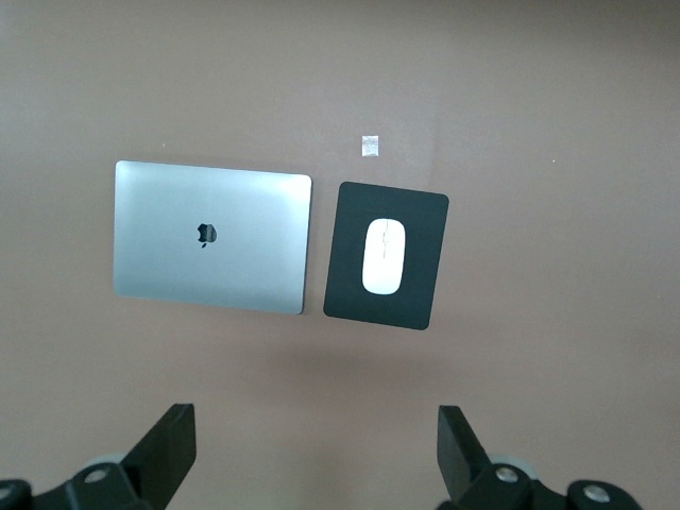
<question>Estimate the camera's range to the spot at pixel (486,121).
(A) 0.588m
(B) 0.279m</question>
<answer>A</answer>
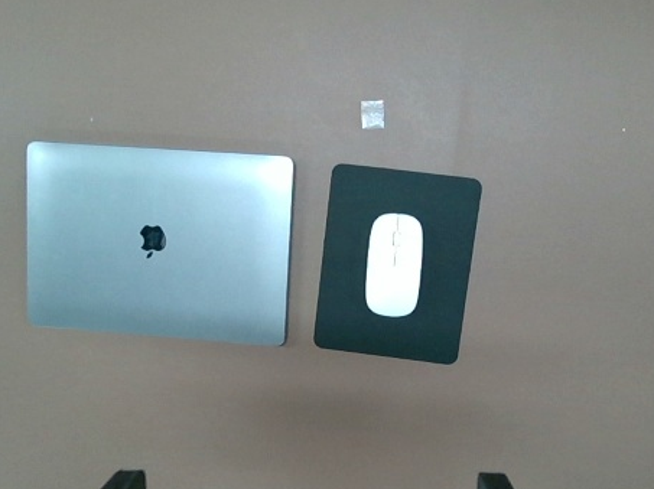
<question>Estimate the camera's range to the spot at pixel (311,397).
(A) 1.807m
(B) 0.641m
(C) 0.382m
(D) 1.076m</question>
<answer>B</answer>
